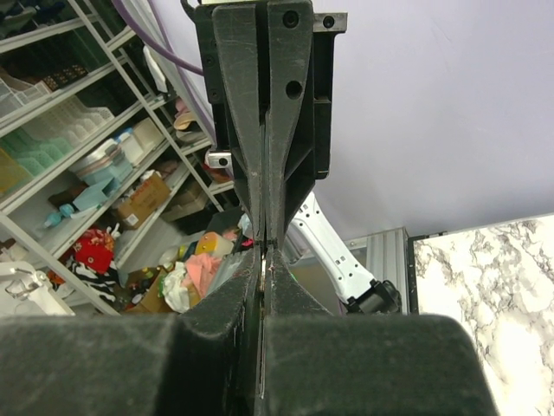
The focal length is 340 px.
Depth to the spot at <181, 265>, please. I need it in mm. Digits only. 2253
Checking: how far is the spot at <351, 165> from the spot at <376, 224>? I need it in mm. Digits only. 184
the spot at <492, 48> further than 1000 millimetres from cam Nope
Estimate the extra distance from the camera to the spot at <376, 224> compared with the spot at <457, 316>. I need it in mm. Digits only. 250
